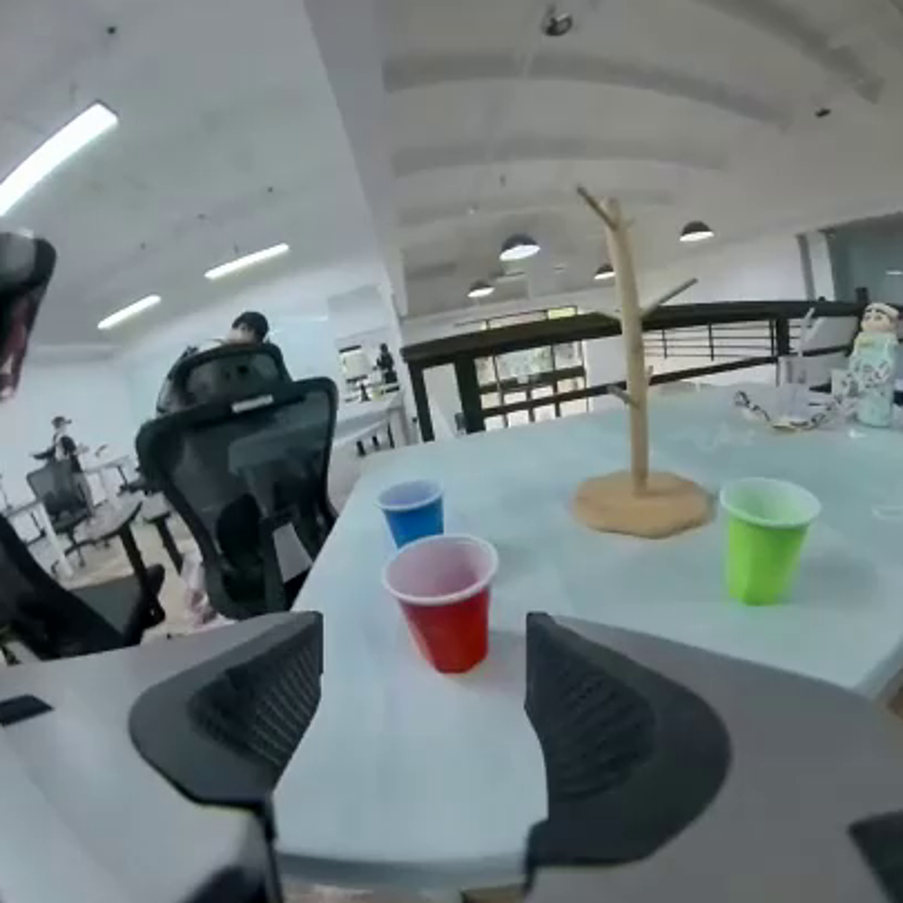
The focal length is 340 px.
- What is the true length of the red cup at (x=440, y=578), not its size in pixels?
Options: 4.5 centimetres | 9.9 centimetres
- 9.9 centimetres
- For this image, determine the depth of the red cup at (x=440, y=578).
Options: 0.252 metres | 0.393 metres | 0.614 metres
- 0.252 metres
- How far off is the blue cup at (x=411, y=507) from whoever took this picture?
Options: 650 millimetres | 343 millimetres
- 343 millimetres
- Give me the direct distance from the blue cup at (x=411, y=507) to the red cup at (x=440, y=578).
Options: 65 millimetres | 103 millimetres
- 103 millimetres
